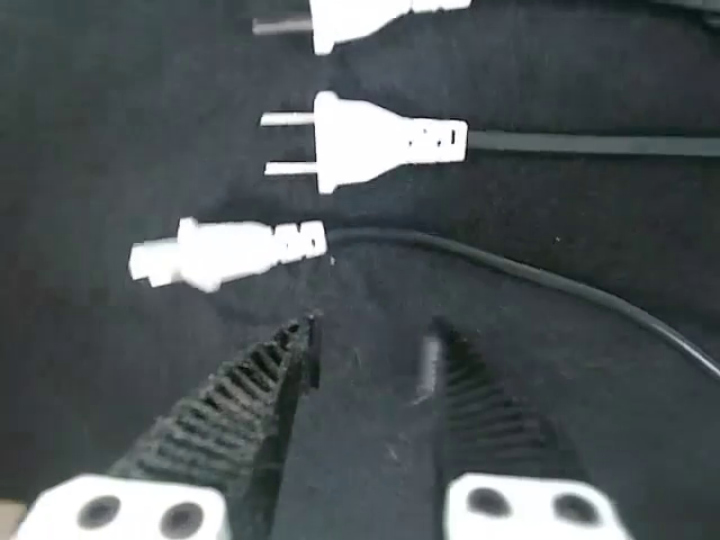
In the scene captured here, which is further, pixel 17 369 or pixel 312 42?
pixel 17 369

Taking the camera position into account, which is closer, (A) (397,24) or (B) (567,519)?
(B) (567,519)

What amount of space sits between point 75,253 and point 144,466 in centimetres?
9.3

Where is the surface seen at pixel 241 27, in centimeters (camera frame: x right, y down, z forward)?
(-3.3, -6.2, 13.1)

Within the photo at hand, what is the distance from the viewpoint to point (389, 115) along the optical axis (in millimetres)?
134

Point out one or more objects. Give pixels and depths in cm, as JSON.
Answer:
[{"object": "blurred plug", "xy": [231, 251], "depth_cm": 14.4}]

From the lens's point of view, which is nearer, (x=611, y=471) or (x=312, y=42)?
(x=312, y=42)

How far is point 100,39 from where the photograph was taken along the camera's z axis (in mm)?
133

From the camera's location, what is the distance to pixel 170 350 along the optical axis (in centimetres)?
16.4

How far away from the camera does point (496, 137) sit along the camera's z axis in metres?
0.13

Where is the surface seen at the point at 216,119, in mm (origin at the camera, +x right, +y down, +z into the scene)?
(-42, -41, 138)

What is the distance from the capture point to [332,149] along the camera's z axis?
5.31 inches

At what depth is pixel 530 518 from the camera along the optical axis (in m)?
0.07

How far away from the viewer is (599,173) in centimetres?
13.6

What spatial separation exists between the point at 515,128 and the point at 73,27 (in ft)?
0.39

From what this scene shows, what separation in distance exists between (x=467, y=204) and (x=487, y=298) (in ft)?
0.10

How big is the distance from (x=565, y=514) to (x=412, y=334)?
84 millimetres

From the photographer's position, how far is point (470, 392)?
104mm
